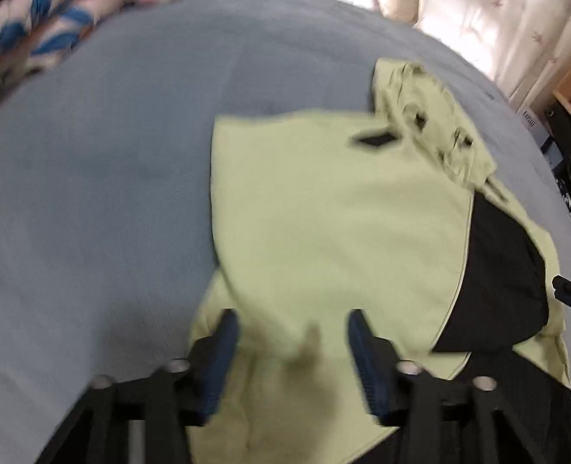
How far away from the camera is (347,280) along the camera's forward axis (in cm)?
19.1

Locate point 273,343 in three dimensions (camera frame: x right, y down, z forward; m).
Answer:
(-0.008, 0.069, 0.157)

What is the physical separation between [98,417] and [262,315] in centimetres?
12.3

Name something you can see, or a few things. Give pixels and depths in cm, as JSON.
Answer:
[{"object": "green jacket", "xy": [334, 224], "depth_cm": 21.2}]

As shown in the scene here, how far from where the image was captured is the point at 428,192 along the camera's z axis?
0.263 metres

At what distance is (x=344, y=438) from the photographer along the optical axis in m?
0.133

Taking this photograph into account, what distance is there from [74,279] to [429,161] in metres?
0.388

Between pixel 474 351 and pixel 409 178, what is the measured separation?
0.193m

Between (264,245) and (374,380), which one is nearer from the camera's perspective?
(374,380)

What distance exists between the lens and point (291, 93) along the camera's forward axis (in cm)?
30.3

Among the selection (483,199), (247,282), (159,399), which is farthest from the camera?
(483,199)

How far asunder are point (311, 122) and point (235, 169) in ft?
0.372

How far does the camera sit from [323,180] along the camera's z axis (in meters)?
0.234

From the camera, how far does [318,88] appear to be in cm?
32.2

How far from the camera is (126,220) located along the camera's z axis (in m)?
0.175

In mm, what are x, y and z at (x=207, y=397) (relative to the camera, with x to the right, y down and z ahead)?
(-23, 49, 66)

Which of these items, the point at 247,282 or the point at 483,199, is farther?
the point at 483,199

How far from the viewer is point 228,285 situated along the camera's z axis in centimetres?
16.7
